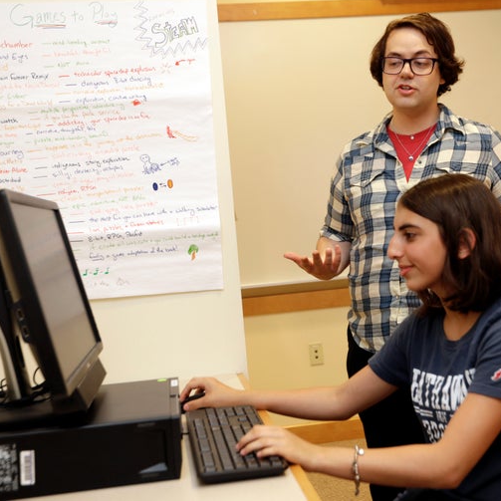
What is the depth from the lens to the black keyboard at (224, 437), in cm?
128.1
